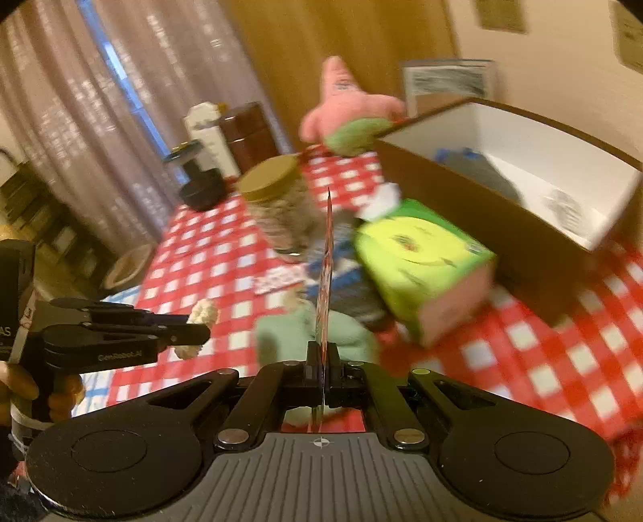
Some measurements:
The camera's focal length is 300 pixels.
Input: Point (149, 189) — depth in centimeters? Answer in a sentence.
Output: It's 166.5 centimeters away.
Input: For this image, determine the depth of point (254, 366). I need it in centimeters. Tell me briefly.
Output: Somewhere near 35.3 centimeters.
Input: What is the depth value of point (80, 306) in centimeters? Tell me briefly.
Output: Roughly 19.8 centimeters.
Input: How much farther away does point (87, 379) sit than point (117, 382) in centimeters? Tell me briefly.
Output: by 46.4 centimeters
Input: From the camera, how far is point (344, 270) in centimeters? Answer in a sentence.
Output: That's 31.3 centimeters.
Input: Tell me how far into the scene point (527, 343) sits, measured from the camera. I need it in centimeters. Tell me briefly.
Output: About 25.1 centimeters from the camera.
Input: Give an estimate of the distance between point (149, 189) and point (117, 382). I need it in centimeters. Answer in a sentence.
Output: They're about 165.6 centimeters apart.
